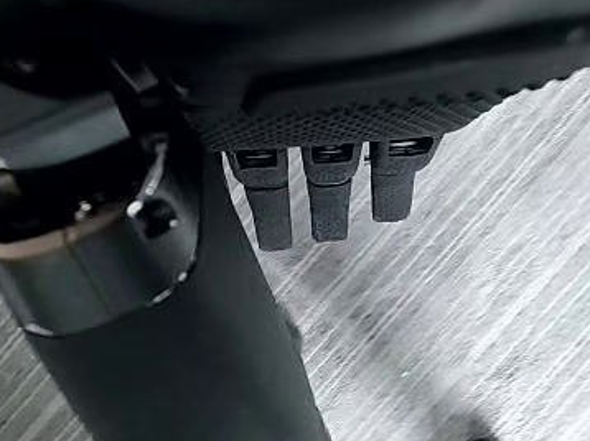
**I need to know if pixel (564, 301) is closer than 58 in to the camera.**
Yes

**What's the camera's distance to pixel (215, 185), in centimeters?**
7.5 cm

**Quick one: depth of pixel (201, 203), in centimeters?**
7.1 cm

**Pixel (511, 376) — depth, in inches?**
23.4 in

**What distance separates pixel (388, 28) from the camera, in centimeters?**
5.5 cm

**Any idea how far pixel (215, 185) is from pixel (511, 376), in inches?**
24.3 in

